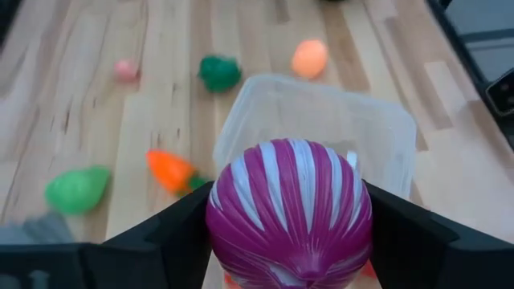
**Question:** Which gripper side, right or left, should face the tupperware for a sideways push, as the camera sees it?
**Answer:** Right.

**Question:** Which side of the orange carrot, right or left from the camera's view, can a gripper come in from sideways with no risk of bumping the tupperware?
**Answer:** Left.

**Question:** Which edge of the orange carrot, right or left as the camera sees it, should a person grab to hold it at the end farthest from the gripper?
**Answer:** Left.

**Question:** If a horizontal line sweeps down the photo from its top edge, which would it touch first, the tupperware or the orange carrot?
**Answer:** The tupperware.

